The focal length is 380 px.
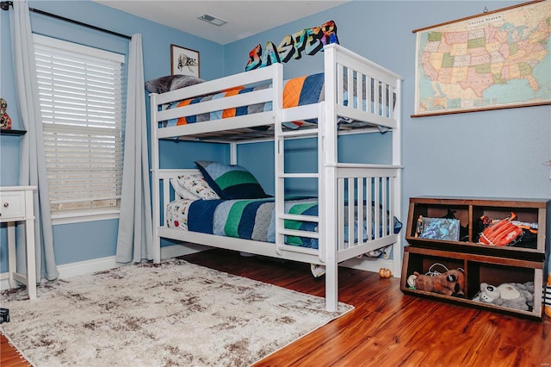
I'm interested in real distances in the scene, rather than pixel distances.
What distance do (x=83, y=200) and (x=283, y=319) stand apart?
6.51 ft

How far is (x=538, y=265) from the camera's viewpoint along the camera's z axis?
201cm

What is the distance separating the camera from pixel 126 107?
3326 mm

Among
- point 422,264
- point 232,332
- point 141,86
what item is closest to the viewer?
point 232,332

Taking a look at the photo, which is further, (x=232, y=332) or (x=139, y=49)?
(x=139, y=49)

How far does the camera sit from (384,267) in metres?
2.98

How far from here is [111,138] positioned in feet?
10.8

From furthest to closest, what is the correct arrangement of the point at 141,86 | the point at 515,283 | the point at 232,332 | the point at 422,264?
1. the point at 141,86
2. the point at 422,264
3. the point at 515,283
4. the point at 232,332

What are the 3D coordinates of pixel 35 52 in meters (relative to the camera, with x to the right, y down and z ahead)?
(-1.76, -0.96, 2.82)

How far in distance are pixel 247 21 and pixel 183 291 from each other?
2.46 metres

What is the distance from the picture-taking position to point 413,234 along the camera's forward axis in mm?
2521

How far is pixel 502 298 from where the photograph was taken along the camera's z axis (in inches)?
84.8

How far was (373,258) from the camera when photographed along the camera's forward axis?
3051mm

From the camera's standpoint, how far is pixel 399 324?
200 centimetres

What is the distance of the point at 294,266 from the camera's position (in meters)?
3.27

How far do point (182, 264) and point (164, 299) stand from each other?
938 millimetres

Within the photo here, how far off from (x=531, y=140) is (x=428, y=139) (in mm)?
633

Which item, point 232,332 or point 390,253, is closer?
point 232,332

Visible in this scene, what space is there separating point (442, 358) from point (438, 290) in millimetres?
777

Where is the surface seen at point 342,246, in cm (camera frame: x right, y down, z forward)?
(40, 38, 232)

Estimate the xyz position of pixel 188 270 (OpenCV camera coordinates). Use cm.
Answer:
(-71, 71, 314)

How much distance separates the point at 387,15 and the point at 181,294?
8.34 ft

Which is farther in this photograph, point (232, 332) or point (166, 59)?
point (166, 59)
